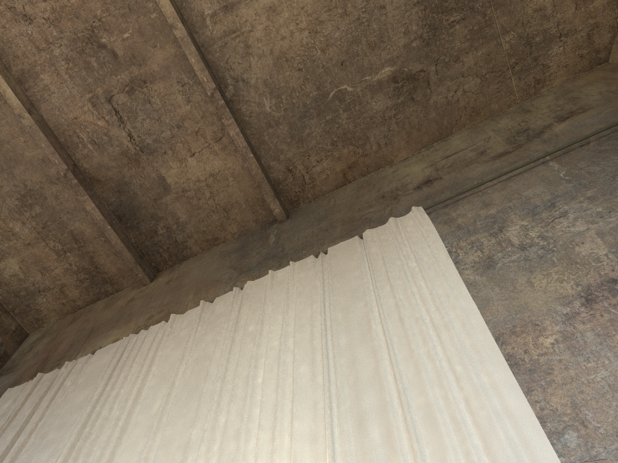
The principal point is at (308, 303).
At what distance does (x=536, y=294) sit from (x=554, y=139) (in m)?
3.75

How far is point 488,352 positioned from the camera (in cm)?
457

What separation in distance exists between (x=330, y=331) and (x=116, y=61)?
665 centimetres

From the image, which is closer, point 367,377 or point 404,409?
point 404,409

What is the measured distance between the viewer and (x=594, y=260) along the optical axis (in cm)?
514

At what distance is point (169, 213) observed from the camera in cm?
1066

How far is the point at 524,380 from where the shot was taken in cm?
433

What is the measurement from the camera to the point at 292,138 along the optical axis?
9918 mm

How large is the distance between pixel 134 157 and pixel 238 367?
5.80 meters

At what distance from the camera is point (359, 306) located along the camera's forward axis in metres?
6.12

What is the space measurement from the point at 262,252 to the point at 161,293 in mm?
2264

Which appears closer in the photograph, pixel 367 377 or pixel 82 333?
pixel 367 377

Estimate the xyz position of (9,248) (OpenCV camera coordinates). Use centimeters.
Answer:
(-624, -114, 1104)

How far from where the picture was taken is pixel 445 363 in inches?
186

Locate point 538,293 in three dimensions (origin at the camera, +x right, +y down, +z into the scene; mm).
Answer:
(2216, -95, 5131)

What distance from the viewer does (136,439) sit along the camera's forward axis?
5991 millimetres

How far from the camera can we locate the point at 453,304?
17.5 ft

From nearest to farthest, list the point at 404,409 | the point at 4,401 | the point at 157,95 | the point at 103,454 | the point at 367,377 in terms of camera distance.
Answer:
the point at 404,409
the point at 367,377
the point at 103,454
the point at 4,401
the point at 157,95

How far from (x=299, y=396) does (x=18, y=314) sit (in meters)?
9.24

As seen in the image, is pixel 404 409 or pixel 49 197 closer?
pixel 404 409

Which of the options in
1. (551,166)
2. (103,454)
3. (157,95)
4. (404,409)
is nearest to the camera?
(404,409)

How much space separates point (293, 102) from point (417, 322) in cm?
589

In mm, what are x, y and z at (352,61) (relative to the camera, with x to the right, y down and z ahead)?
(764, -4218, 9259)
